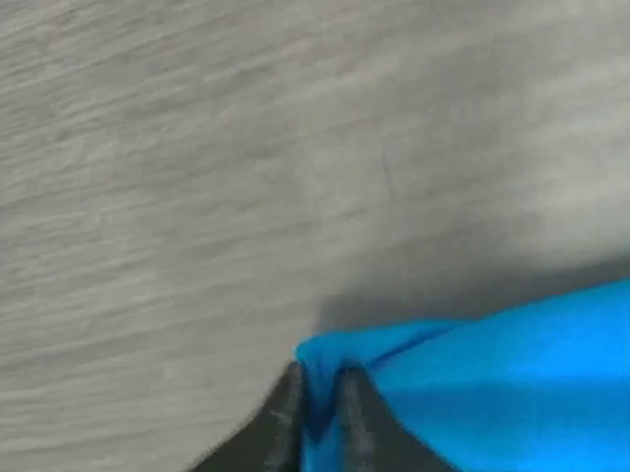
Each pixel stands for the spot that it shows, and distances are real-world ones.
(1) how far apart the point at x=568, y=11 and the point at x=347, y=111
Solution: 49 mm
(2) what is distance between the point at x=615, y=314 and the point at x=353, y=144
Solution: 67 mm
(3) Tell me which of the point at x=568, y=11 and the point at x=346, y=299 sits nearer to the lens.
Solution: the point at x=568, y=11
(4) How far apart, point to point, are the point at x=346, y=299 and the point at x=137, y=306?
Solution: 55 mm
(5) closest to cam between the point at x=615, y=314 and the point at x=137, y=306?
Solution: the point at x=615, y=314
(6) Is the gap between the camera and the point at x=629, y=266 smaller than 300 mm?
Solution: yep
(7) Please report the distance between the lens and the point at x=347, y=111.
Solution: 153 mm
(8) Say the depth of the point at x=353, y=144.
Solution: 154 mm
